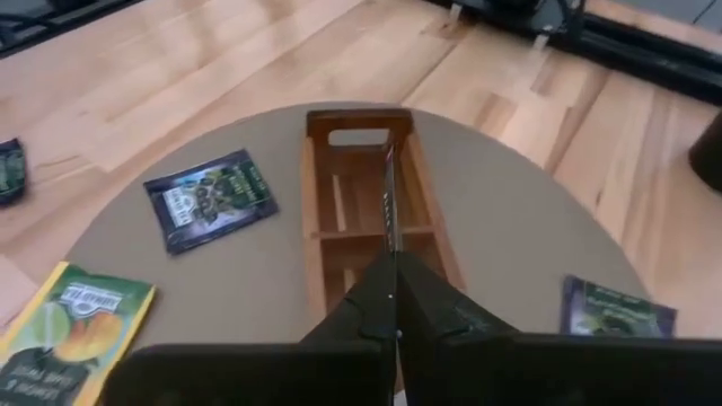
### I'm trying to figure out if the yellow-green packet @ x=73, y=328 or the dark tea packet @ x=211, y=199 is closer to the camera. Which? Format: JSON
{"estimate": "yellow-green packet"}

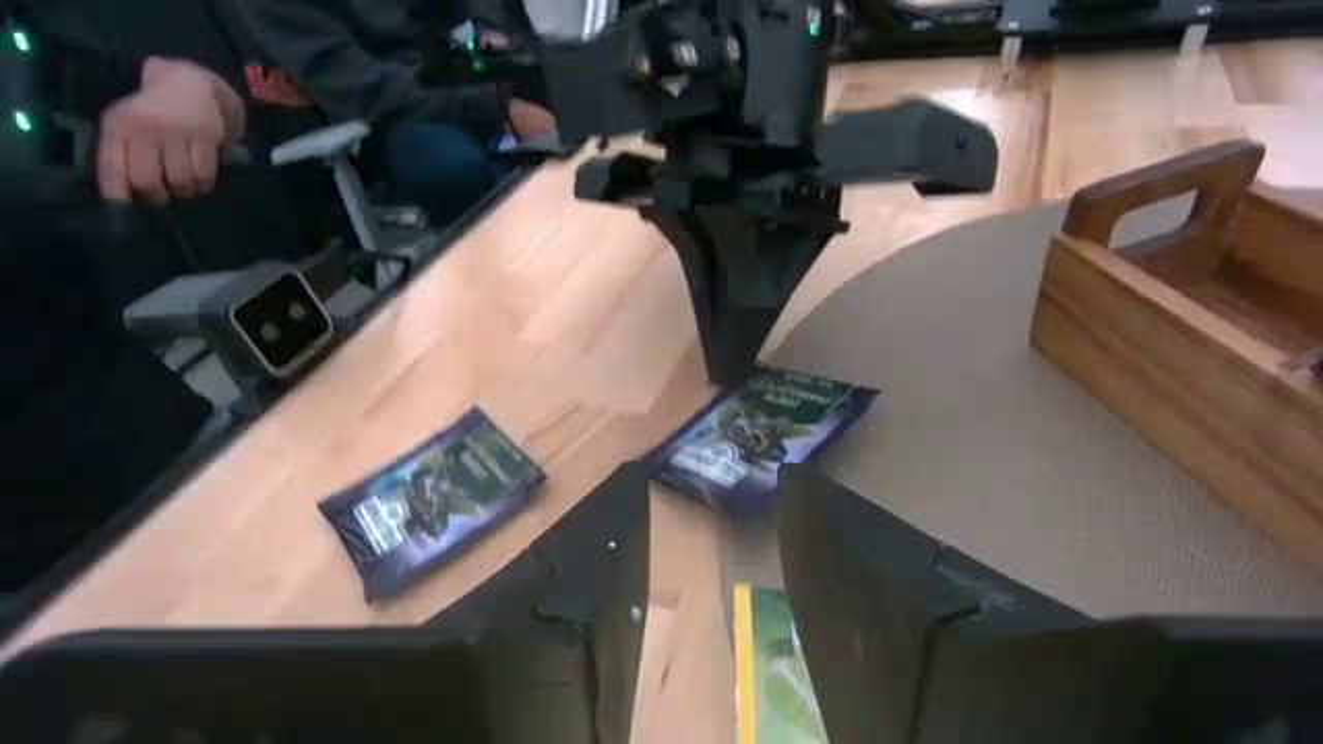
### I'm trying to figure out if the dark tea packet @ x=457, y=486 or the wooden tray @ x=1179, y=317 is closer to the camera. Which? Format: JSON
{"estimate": "wooden tray"}

